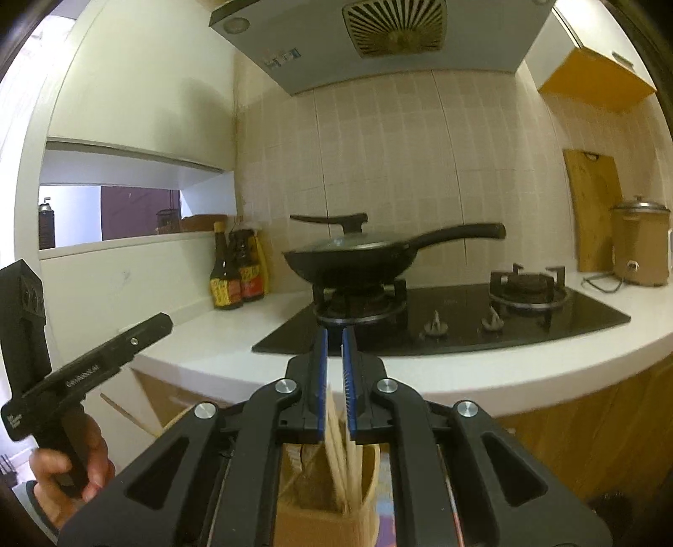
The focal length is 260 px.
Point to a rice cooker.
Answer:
[640,243]

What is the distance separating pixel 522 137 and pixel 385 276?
0.74m

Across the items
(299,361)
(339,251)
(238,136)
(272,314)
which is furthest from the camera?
(238,136)

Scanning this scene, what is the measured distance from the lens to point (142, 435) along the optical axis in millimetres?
424

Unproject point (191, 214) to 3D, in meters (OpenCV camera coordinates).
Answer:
(-0.644, -0.264, 1.011)

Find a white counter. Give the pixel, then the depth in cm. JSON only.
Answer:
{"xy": [210, 357], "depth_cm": 41.1}

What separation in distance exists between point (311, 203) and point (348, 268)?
482mm

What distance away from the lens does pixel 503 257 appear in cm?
73.1

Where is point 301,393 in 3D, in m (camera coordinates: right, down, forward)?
(-0.011, 0.040, 0.080)

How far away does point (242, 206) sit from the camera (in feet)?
3.15

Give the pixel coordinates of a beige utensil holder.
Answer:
(323, 522)

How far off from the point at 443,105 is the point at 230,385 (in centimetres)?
97.9

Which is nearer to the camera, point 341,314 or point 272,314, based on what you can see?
point 341,314

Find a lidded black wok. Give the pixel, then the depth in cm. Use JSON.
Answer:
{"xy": [358, 256], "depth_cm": 45.6}

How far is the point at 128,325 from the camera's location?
1.546 feet

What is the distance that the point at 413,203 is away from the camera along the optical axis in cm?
79.3

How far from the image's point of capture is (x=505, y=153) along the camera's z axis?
0.67 meters

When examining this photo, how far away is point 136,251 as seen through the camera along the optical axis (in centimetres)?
51.5

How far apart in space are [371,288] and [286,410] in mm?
531

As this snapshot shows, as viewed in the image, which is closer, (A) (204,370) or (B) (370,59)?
(A) (204,370)

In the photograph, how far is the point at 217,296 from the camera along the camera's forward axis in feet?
2.42

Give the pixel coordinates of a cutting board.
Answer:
[596,211]

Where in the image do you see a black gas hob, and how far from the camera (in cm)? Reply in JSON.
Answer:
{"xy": [462, 323], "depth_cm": 42.4}
